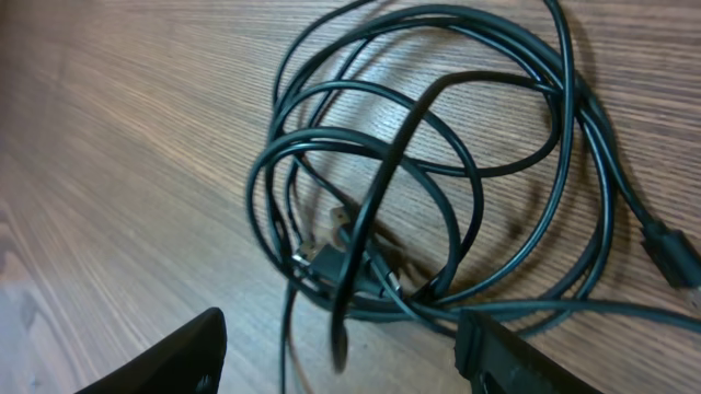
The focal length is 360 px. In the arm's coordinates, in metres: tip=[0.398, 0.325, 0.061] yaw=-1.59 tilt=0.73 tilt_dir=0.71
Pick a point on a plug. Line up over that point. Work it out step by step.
Plug: at (673, 253)
Spot straight below the gripper: (416, 294)
Offset right in the picture ≈ 0.079 m
Offset up in the picture ≈ 0.020 m
Picture right, in the arm's axes = (cos(yaw), sin(yaw)) = (cos(-1.59), sin(-1.59)) = (-0.019, -1.000)
Picture up, in the arm's axes = (-sin(yaw), cos(yaw)) = (1.000, -0.019)
Move = offset right · picture right + offset up · picture up = 0.079 · (-0.019, -1.000) + 0.020 · (1.000, -0.019) = (0.018, -0.079) m
Goal = tip + move = (0.398, 0.325) + (0.018, -0.079) = (0.416, 0.246) m
Distance to move = √(0.018² + (-0.079)²) = 0.081 m
Lined up before moving (within 0.02 m)? 0.081 ≥ 0.02, so no
